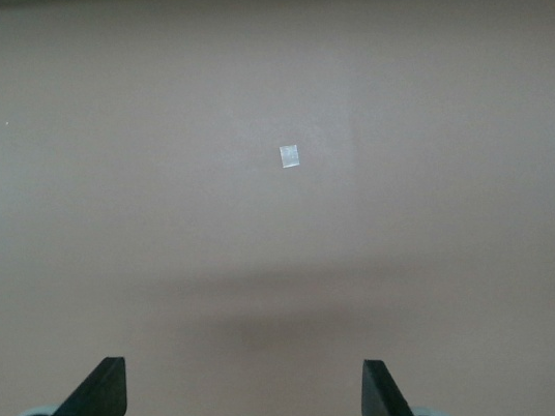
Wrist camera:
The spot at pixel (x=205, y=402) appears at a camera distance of 0.599 m.
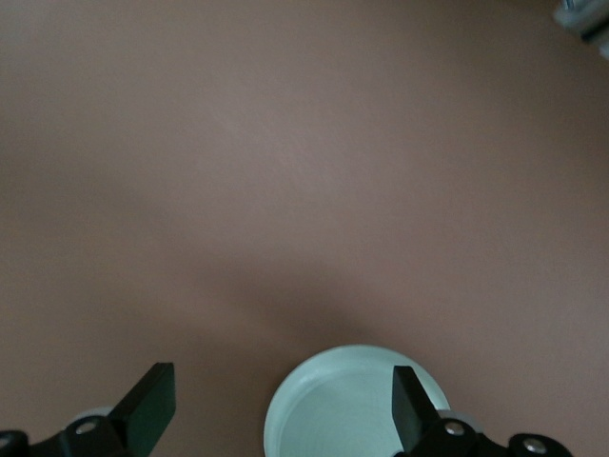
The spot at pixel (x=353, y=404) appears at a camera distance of 0.333 m.
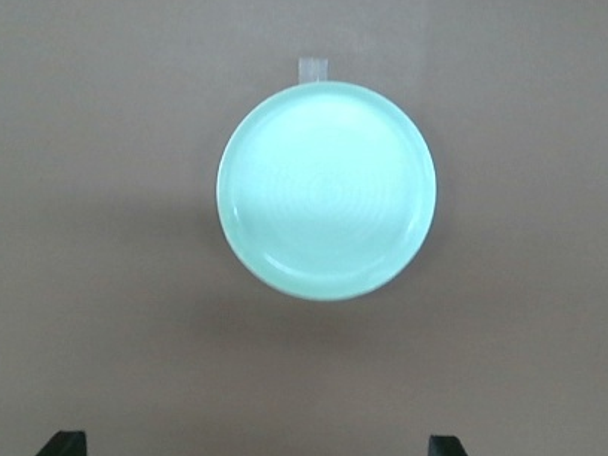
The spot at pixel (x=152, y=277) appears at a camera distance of 0.516 m.
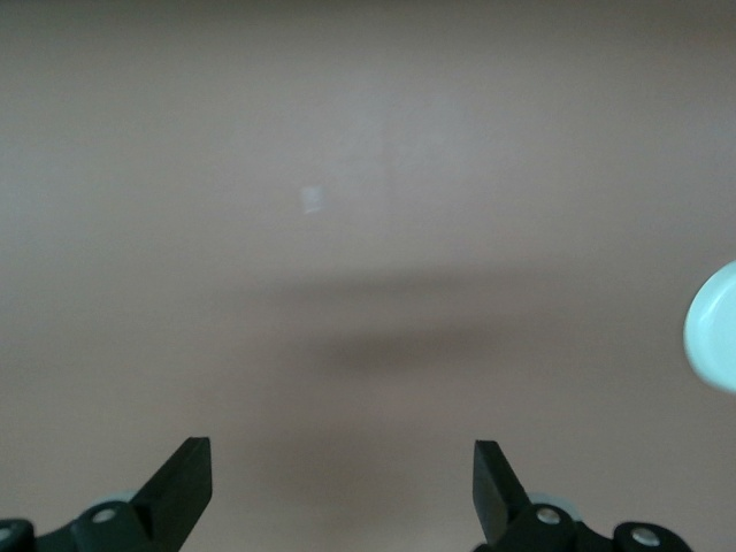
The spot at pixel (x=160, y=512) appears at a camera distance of 0.116 m.
